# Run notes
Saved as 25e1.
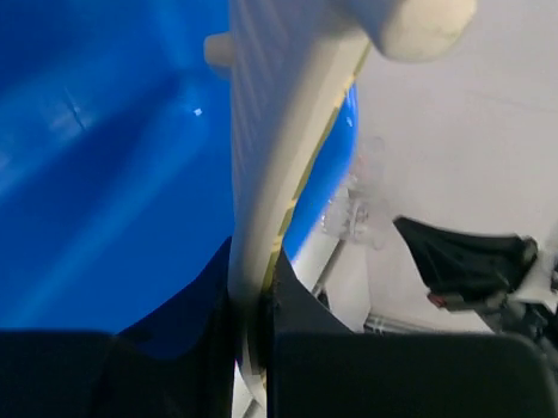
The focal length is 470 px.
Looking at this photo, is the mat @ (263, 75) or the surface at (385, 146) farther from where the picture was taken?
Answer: the surface at (385, 146)
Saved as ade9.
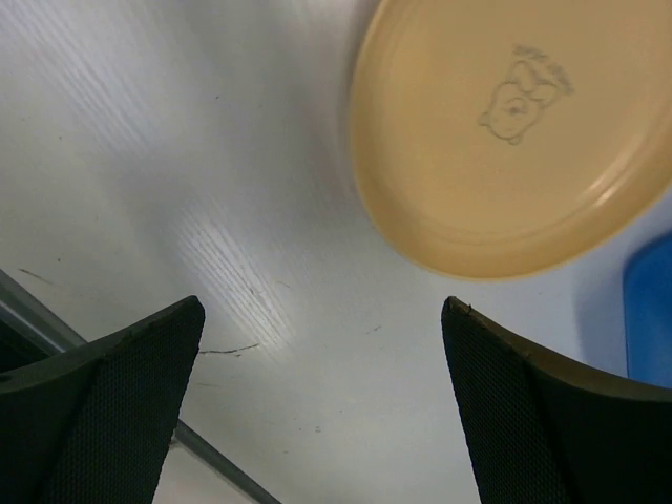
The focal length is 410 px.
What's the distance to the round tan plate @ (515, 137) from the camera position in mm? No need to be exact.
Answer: 227 millimetres
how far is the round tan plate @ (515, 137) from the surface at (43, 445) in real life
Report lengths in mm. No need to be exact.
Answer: 238 millimetres
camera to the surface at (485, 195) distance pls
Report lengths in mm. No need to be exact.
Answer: 245 millimetres
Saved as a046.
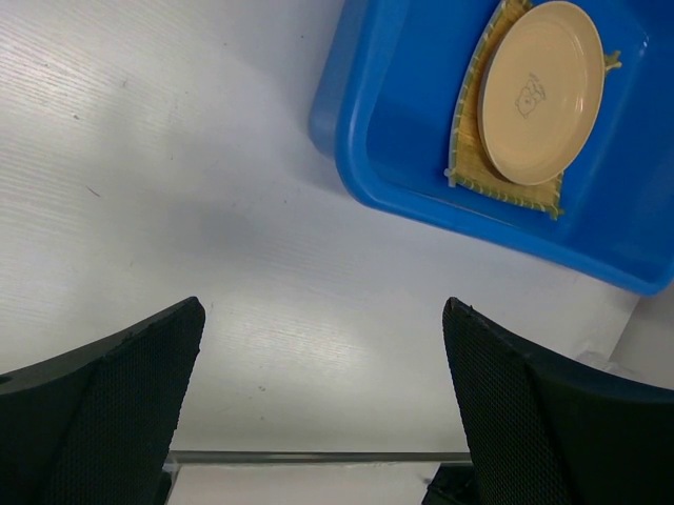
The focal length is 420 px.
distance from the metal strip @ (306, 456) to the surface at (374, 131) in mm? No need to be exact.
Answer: 403 millimetres
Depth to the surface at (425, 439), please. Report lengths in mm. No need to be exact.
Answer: 627 millimetres
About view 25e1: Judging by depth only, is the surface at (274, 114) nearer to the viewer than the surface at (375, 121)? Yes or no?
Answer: yes
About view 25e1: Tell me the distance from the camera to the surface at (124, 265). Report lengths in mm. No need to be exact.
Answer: 332 millimetres
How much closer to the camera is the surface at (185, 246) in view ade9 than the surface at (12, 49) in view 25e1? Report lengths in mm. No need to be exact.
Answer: 41 millimetres
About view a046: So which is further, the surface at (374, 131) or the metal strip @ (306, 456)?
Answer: the metal strip @ (306, 456)
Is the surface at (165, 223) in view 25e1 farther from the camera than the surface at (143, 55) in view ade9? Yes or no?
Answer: yes
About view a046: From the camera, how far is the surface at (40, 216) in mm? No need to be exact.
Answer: 321 millimetres
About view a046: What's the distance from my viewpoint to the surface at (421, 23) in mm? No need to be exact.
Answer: 413 millimetres
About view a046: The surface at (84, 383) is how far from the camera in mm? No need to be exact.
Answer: 79 millimetres
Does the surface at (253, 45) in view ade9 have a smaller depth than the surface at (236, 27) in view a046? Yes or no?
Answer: yes
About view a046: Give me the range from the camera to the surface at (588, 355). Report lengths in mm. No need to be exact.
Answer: 773 millimetres
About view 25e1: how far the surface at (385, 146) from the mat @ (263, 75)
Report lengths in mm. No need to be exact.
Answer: 730 millimetres
